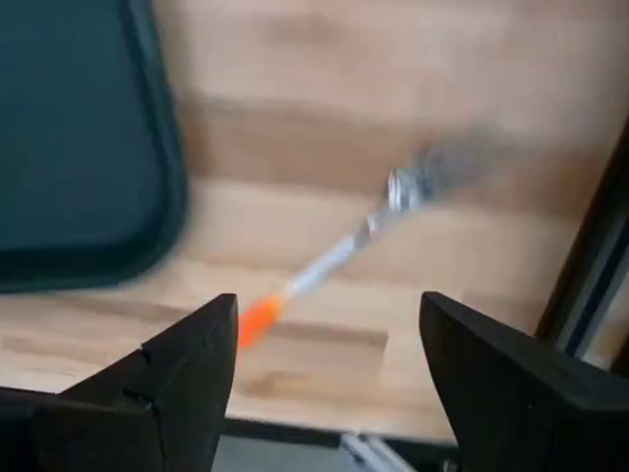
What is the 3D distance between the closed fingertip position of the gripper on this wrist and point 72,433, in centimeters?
7.7

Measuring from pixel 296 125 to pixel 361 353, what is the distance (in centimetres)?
15.4

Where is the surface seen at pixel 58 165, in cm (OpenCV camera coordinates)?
(-14.2, -3.9, 22.7)

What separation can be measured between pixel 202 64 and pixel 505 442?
0.197 metres

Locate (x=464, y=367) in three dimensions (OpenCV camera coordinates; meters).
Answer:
(0.029, 0.026, 0.085)

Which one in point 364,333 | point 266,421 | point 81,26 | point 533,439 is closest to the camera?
point 533,439

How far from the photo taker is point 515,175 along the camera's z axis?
225 millimetres

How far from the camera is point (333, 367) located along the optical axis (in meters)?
0.289

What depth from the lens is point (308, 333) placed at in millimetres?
276

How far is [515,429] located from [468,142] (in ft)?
0.571

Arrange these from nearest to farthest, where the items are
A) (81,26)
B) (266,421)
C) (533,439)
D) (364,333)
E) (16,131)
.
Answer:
(533,439)
(81,26)
(16,131)
(364,333)
(266,421)

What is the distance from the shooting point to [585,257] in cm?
23.4

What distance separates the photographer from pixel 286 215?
0.239 metres

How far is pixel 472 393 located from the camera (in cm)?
8.2

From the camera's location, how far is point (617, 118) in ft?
0.693

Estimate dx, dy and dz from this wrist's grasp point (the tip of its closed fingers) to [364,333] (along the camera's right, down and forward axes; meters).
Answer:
(0.027, 0.044, 0.165)

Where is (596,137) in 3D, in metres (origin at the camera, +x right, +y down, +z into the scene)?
(0.139, -0.049, 0.215)

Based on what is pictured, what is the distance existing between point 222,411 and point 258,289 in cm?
17.3

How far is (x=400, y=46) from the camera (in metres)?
0.199

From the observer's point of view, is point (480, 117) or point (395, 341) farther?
point (395, 341)

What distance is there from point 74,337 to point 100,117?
0.158 m

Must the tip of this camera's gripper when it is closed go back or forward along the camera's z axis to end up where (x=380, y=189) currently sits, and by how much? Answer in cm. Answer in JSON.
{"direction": "forward", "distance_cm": 12.1}

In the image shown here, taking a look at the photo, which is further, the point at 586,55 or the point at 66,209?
the point at 66,209

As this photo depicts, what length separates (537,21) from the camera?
19.3cm

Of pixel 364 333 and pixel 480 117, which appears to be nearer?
pixel 480 117

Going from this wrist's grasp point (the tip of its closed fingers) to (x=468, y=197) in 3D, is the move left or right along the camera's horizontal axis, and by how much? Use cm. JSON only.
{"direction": "right", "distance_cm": 7.7}

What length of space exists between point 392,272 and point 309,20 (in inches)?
5.59
